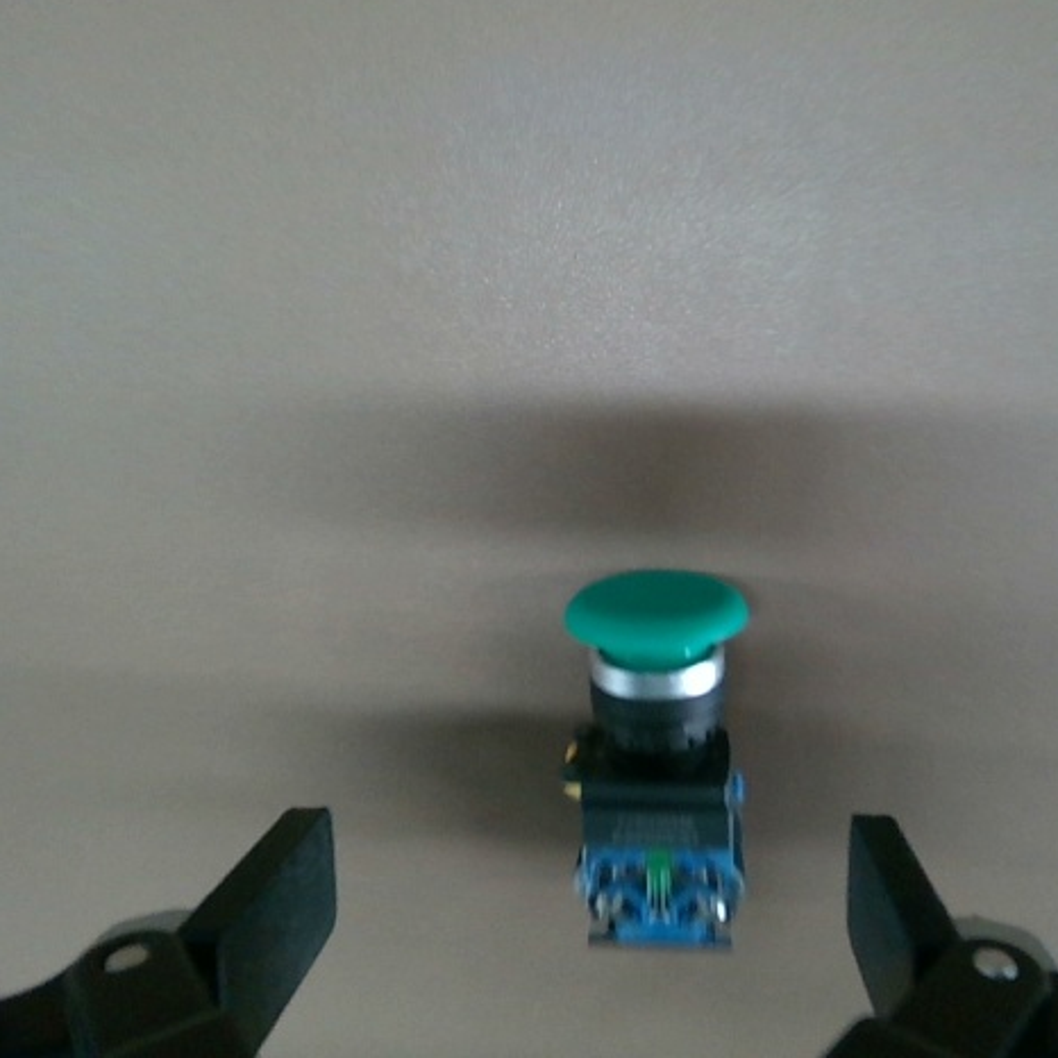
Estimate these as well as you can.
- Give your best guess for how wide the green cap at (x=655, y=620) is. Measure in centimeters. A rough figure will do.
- 4 cm
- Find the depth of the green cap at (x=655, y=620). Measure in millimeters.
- 178 mm
